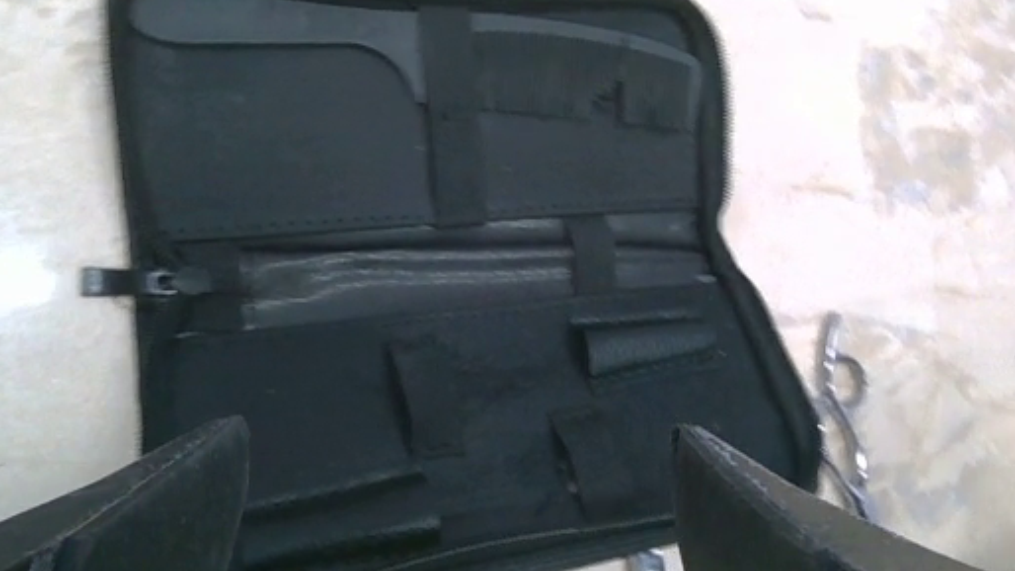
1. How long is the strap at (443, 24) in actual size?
75 mm
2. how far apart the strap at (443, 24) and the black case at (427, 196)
60 mm
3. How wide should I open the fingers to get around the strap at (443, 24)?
18 mm
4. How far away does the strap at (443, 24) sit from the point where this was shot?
267 mm
